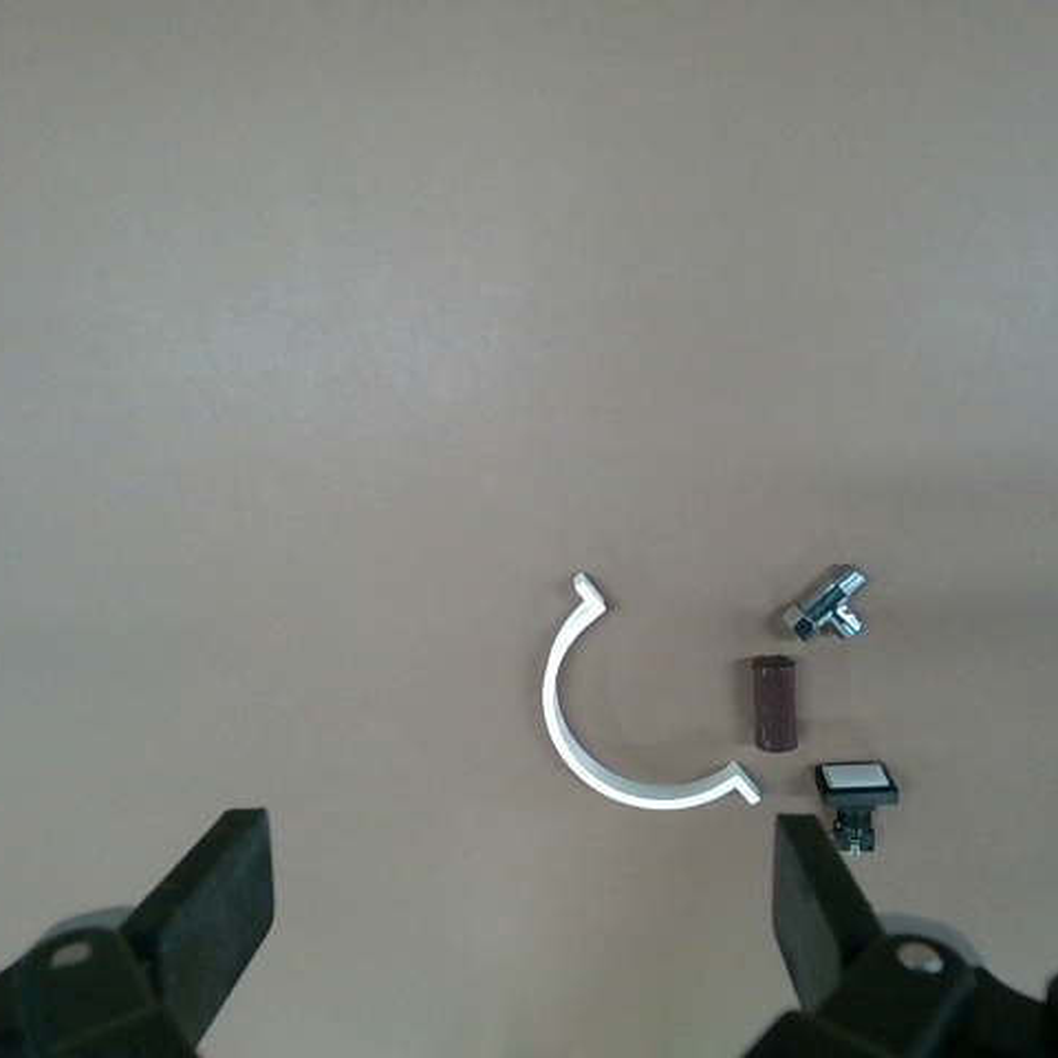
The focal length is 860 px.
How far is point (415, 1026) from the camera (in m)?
0.663
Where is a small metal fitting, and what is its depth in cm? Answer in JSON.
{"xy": [825, 611], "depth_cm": 57.2}
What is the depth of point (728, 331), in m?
0.566
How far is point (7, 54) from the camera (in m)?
0.567
